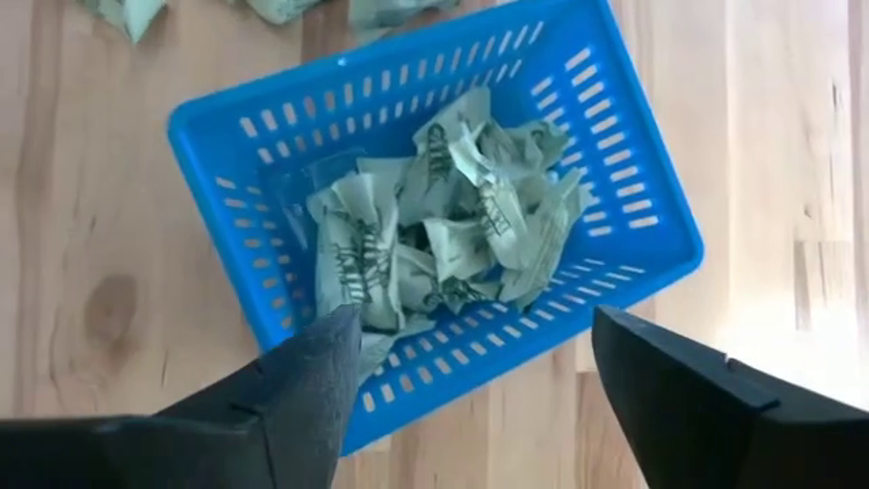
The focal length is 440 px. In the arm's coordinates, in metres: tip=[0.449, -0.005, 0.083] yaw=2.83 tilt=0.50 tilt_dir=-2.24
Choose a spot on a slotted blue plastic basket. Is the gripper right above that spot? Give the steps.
Slotted blue plastic basket: pixel (272, 129)
Going straight down, the gripper lands at: (435, 311)
Gap right in the picture ≈ -0.063 m
Gap up in the picture ≈ 0.064 m
Picture right, in the arm's axes = (cos(yaw), sin(yaw)) = (cos(2.83), sin(2.83)) = (-0.952, 0.307)
Picture up, in the arm's axes = (-sin(yaw), cos(yaw)) = (-0.307, -0.952)
Move = gap right × picture right + gap up × picture up = -0.063 × (-0.952, 0.307) + 0.064 × (-0.307, -0.952) = (0.040, -0.080) m
Goal = tip + move = (0.449, -0.005) + (0.040, -0.080) = (0.489, -0.085) m
Length of the move = √(0.040² + (-0.080)²) = 0.089 m
Lined up (within 0.02 m)? 0.089 ≥ 0.02, so no
